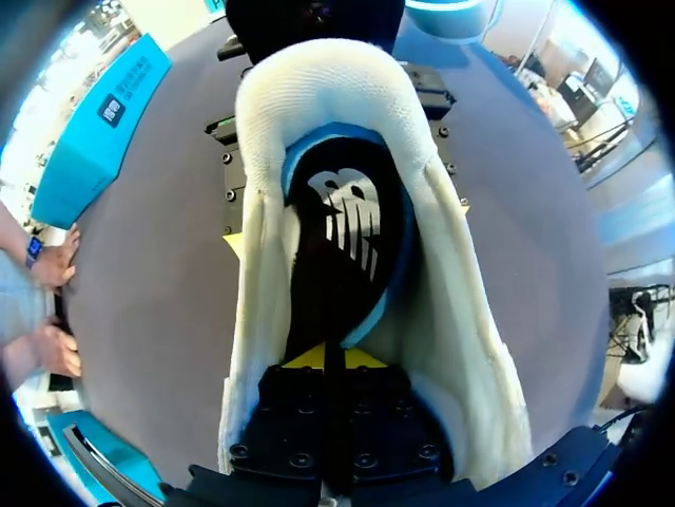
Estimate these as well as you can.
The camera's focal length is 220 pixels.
The picture puts the surface at (208, 428) at a depth of 12.9 cm.
The surface at (199, 389) has a depth from the camera of 13.7 cm.
Of the surface at (461, 126) and the surface at (514, 286), the one nearer the lens is the surface at (514, 286).
The camera is separated from the surface at (187, 153) by 18.0 cm.
Seen from the camera, the surface at (204, 340) lies at a depth of 14.4 cm.
